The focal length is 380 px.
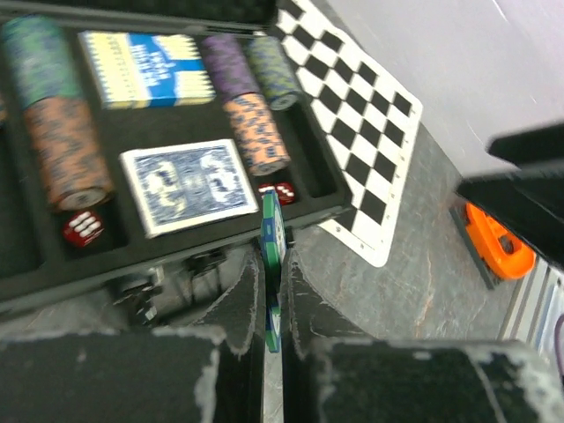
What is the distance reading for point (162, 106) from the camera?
31.1cm

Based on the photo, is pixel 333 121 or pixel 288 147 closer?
pixel 288 147

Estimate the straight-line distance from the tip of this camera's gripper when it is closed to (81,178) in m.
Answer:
0.159

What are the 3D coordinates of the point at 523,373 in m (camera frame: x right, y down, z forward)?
(0.020, 0.013, 0.031)

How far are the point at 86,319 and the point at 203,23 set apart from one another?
27.6 centimetres

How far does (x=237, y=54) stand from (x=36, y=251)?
236 millimetres

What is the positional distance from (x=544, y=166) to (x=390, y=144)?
0.337m

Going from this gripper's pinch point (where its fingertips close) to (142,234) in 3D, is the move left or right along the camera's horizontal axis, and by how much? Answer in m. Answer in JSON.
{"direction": "left", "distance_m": 0.094}

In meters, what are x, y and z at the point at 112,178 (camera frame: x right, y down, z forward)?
(-0.119, -0.023, 0.266)

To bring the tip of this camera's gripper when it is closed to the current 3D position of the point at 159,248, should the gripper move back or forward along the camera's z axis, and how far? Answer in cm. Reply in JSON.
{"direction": "forward", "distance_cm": 11.6}

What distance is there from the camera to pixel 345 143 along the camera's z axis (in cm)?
49.5

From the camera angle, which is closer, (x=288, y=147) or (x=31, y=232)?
(x=31, y=232)

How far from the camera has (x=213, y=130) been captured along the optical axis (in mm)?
327

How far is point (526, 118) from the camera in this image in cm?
55.2

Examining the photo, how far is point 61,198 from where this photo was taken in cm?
23.9

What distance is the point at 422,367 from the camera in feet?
0.104

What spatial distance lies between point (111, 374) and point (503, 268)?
1.978ft

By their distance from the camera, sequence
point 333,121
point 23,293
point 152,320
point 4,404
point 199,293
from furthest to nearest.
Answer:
point 333,121
point 199,293
point 152,320
point 23,293
point 4,404

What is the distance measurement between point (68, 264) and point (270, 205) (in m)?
0.164

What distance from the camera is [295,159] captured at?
397mm

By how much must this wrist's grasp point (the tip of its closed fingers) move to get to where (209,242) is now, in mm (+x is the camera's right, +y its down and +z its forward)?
(-52, 4, 136)

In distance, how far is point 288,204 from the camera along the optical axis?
34.1 centimetres

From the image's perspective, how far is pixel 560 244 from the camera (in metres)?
0.223

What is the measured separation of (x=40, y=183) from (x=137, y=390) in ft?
0.849

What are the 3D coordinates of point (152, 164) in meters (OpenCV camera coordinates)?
(-0.096, -0.035, 0.280)

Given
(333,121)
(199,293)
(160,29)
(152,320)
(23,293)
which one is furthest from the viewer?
(333,121)

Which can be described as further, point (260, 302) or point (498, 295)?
point (498, 295)
